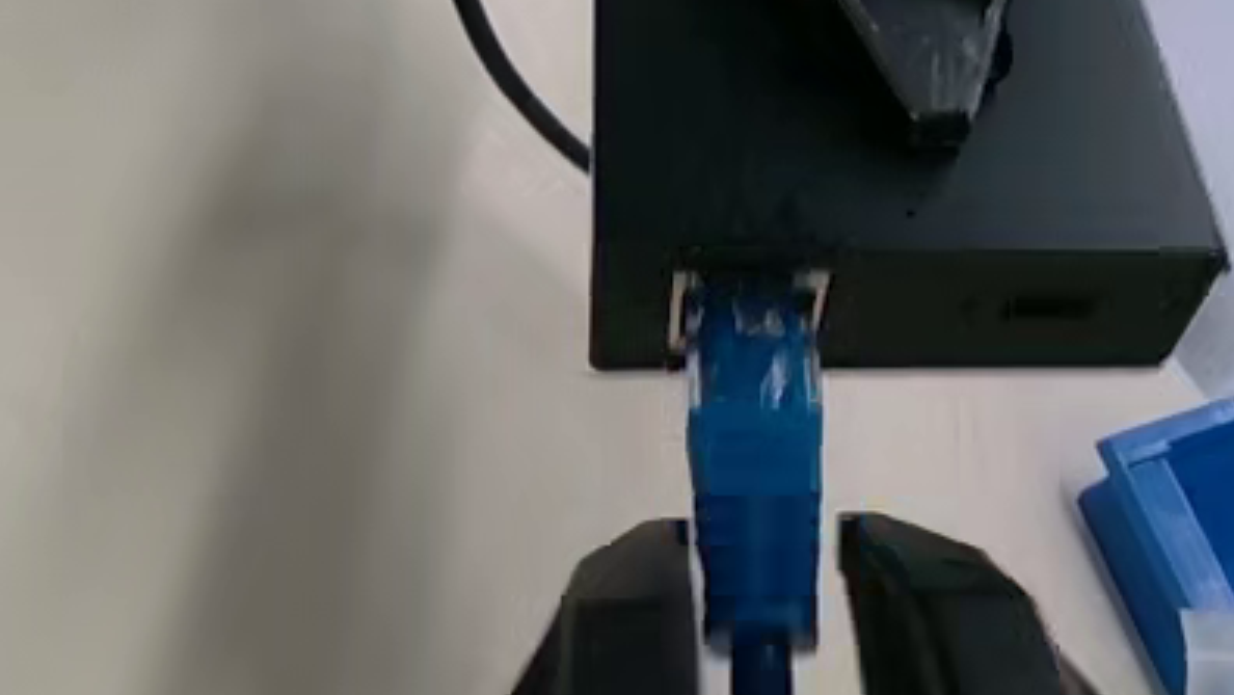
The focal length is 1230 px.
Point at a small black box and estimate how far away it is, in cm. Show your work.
Location: (1045, 244)
Edge pixels: (596, 151), (1188, 151)
Size in pixels = 1188 - 596 = 592 px
Actual size ≈ 5.5 cm
Distance from the camera = focal length * actual size / size in pixels = 1230 * 5.5 / 592 = 11.4 cm
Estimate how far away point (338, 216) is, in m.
0.259
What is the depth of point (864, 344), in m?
0.118
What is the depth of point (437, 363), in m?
0.260
